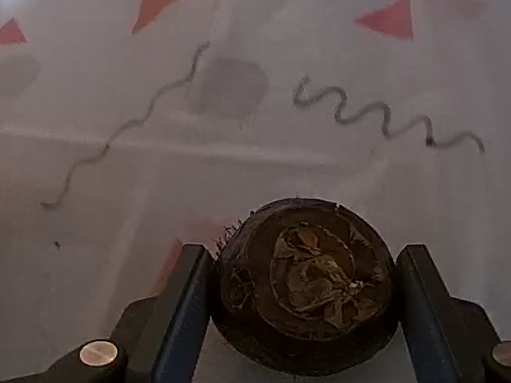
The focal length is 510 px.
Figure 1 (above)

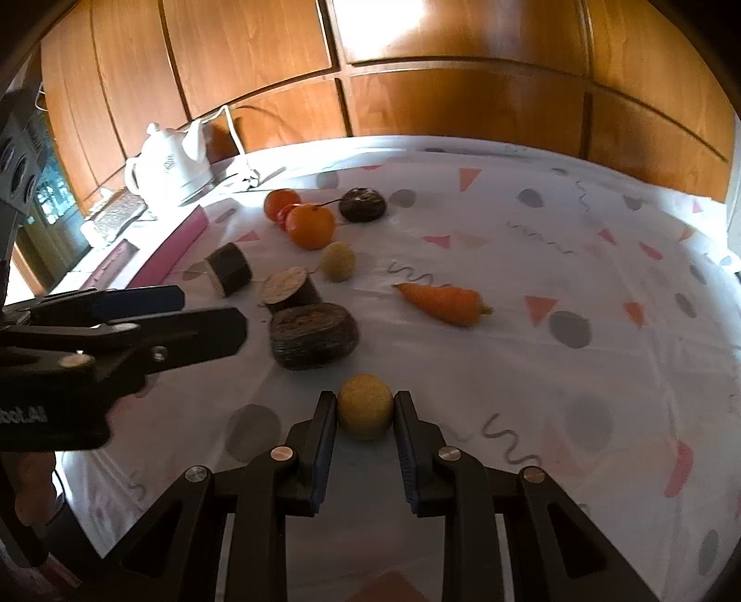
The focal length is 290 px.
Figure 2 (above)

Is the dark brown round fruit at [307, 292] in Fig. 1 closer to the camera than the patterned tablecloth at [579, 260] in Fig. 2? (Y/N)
Y
